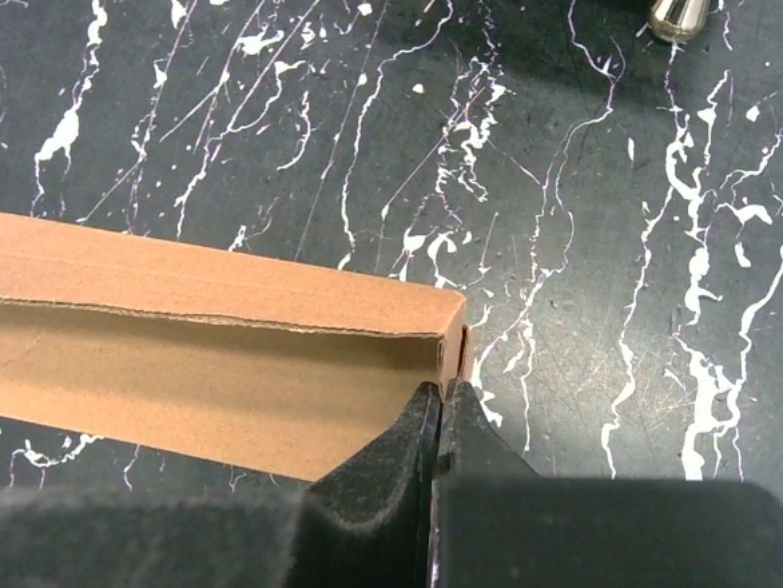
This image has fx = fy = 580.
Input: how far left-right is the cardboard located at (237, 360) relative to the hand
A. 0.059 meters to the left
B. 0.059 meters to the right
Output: A
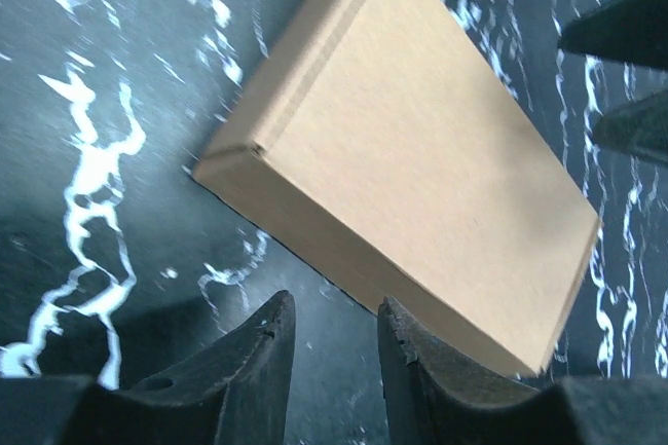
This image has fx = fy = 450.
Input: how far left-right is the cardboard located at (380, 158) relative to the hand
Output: 0.016 meters to the right
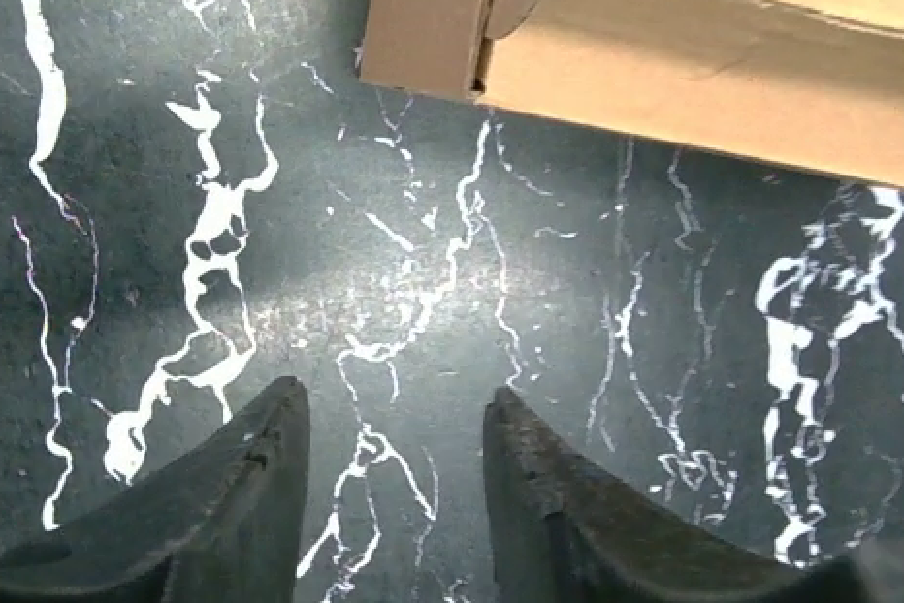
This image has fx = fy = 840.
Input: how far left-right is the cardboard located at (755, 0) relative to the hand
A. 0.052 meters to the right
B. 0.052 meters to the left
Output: A
